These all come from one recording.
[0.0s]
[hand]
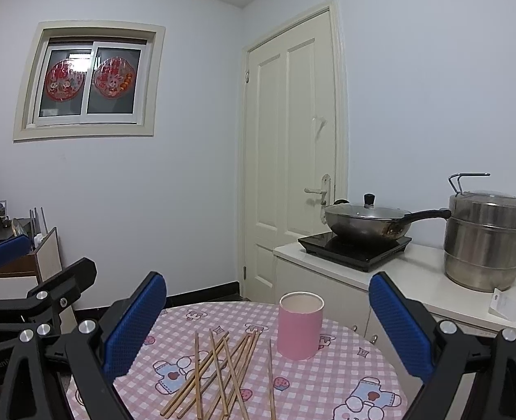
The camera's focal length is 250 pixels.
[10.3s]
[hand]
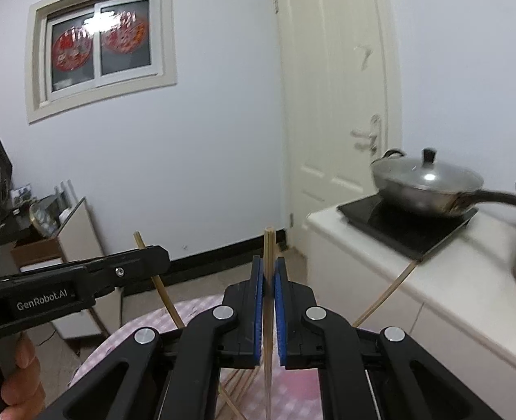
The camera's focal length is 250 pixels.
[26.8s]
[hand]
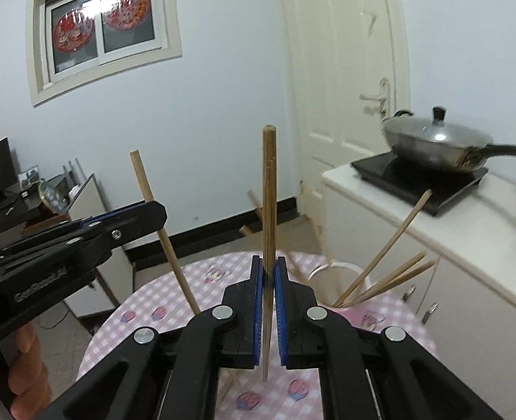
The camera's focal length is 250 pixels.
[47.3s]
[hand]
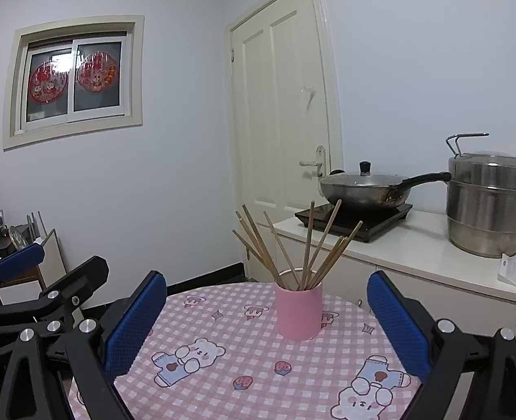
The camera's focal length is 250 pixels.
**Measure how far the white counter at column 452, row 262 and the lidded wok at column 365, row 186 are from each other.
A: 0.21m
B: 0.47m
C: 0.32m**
C

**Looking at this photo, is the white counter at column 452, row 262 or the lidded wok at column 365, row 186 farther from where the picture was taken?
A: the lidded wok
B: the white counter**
A

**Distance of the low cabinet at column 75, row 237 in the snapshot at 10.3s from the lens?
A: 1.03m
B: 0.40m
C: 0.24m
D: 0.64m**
A

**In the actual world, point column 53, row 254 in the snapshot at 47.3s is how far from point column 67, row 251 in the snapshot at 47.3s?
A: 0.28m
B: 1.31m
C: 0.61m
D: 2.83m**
A

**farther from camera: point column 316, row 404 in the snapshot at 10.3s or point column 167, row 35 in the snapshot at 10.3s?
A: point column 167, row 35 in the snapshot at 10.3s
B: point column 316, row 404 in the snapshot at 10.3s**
A

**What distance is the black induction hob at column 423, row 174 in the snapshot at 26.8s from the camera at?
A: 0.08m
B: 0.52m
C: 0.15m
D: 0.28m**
B

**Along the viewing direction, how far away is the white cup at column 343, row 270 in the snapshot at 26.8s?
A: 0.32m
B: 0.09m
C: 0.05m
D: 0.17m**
A

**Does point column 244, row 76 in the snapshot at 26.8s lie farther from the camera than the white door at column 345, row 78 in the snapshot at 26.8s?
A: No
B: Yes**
B

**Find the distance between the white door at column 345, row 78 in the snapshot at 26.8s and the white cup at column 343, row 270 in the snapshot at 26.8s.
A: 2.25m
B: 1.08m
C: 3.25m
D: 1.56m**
B

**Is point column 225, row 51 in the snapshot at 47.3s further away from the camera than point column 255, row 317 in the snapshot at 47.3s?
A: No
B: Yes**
B

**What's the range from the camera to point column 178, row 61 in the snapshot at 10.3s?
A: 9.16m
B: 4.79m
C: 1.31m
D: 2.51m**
C

